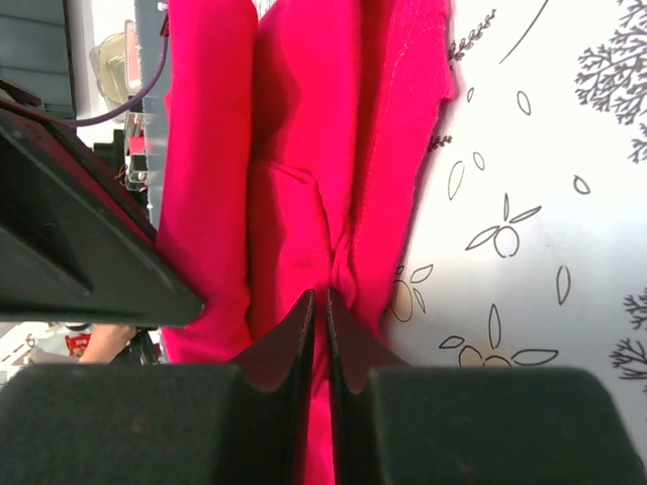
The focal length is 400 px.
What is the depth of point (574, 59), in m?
0.073
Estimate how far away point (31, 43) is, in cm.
182.9
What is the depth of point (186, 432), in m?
0.035
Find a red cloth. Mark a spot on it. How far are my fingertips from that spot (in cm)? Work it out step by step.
Where the fingertips would meet: at (320, 298), depth ~ 14.9 cm
Red cloth: at (349, 85), depth ~ 11.5 cm
Ahead = object depth - fingertip depth = 11.5 - 14.9 = -3.4 cm
Right of the fingertips ~ 0.9 cm
Down from the fingertips ~ -6.6 cm
Distance = sqrt(ahead**2 + right**2 + down**2) = sqrt((-3.4)**2 + 0.9**2 + (-6.6)**2) = 7.5 cm
